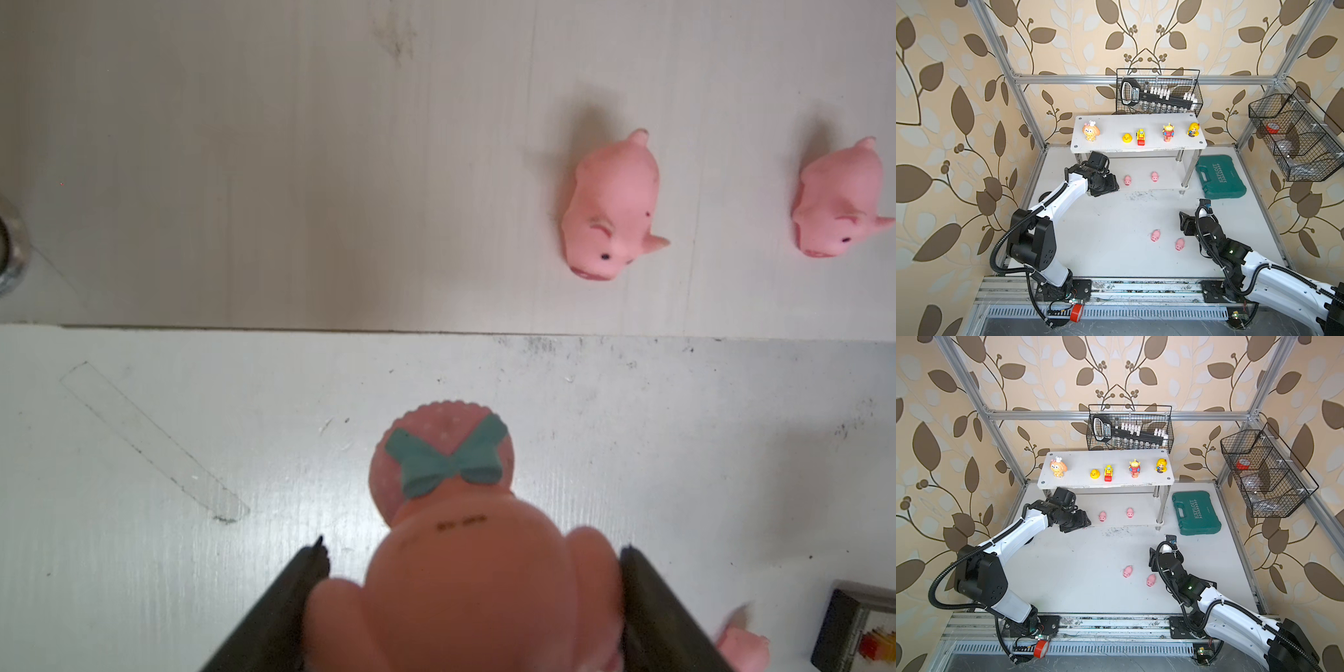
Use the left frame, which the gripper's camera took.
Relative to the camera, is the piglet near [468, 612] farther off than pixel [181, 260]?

no

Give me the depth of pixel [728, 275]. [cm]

19.7 centimeters

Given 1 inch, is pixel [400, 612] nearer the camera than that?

no

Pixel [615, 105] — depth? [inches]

6.5 inches

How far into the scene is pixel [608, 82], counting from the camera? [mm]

163 millimeters

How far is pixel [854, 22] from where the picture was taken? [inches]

7.9 inches

